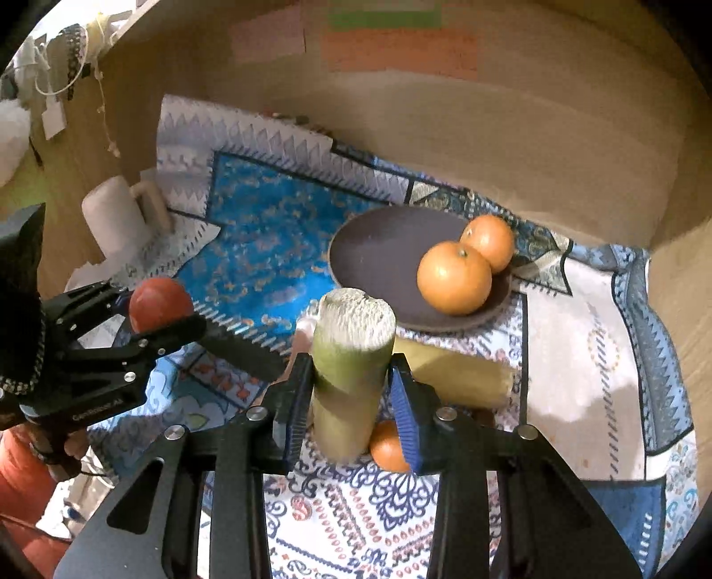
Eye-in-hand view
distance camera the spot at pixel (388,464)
0.137m
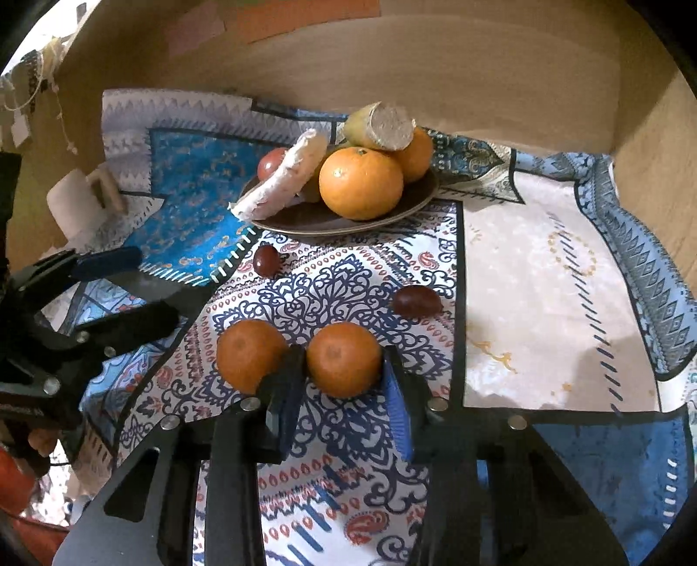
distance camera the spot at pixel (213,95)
0.256m
